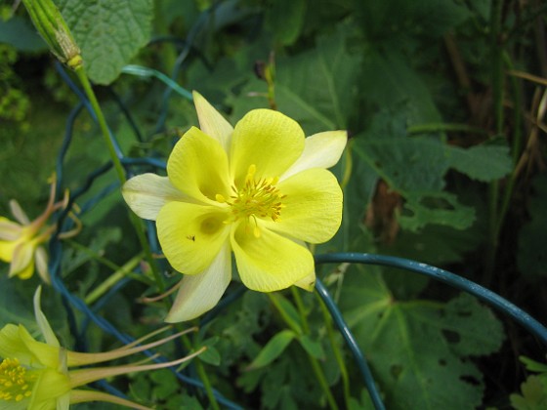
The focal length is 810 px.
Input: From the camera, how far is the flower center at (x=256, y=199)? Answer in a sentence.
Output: The flower center at (x=256, y=199) sits about 26.0 cm away.
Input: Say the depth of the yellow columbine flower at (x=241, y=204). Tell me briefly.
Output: Looks like 26.2 cm.
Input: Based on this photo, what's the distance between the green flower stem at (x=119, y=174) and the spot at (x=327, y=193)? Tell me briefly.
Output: About 7.0 cm, straight-line.
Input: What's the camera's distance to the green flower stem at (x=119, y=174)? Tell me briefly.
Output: About 26.8 cm from the camera.
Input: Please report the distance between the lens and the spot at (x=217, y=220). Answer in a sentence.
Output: The depth is 26.7 cm.
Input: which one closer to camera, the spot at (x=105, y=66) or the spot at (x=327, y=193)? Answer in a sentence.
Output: I'd say the spot at (x=327, y=193).
